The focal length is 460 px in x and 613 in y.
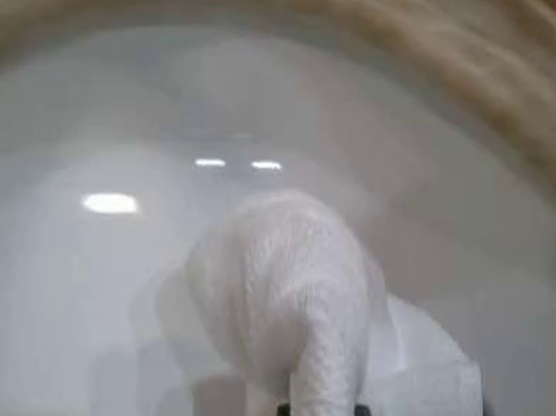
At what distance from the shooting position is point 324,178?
0.337 metres

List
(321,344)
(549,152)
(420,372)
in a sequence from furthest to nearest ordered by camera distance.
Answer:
1. (549,152)
2. (420,372)
3. (321,344)

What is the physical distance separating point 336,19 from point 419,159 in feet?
0.301

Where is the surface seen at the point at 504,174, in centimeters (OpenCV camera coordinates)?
(14.4, -1.6, 28.8)

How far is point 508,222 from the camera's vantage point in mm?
291

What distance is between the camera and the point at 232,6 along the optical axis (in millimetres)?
303

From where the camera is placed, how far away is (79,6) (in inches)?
10.46

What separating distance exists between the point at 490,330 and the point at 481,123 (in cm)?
10.2

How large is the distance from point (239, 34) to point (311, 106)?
61 mm

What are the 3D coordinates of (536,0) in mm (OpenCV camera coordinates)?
(198, -118, 351)

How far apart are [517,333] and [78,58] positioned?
0.297 metres

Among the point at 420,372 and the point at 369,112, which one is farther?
the point at 369,112

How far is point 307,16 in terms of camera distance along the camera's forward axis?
0.308 meters

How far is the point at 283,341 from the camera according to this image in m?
0.187

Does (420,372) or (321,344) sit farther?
(420,372)

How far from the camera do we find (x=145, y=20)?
0.292 m

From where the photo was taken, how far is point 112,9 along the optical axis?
0.913 feet
